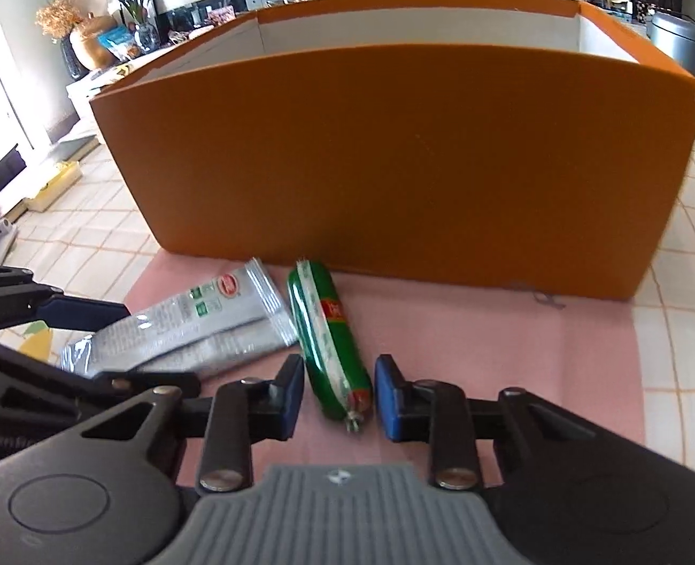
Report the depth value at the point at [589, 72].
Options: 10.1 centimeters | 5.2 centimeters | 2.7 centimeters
10.1 centimeters
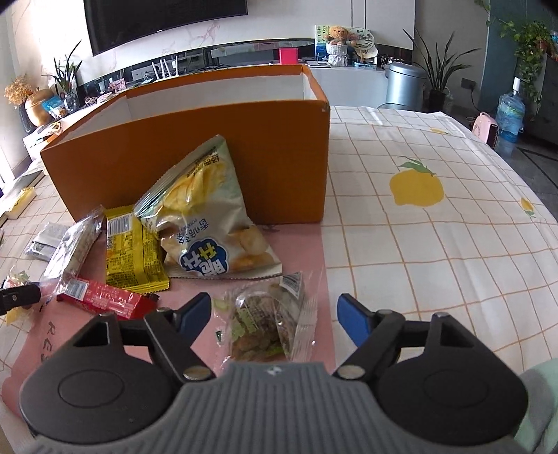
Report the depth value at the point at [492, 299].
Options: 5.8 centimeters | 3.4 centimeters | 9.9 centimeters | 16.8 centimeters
16.8 centimeters
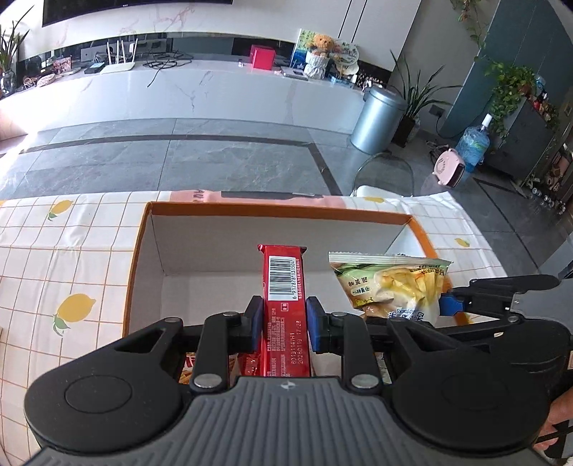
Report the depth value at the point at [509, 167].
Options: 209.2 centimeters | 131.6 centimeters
209.2 centimeters
